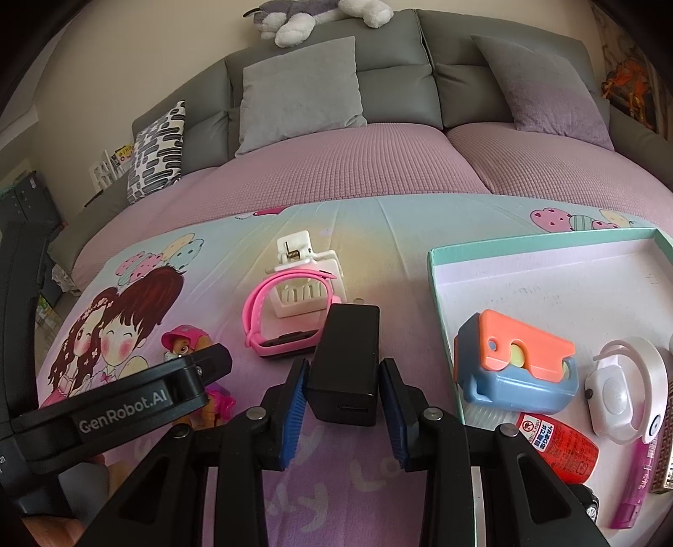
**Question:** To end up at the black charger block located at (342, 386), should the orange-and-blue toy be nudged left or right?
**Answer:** Left.

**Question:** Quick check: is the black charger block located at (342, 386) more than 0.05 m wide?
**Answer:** No.

